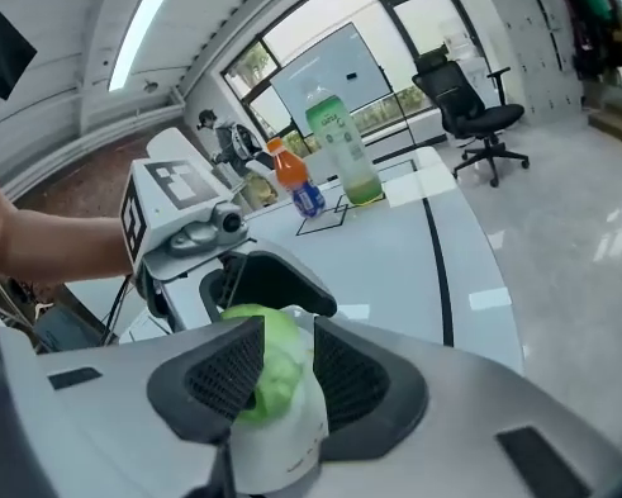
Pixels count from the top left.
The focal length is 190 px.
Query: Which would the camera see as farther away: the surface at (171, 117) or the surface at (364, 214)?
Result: surface at (171, 117)
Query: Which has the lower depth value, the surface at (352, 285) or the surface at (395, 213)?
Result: surface at (352, 285)
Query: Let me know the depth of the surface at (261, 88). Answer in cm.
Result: 233
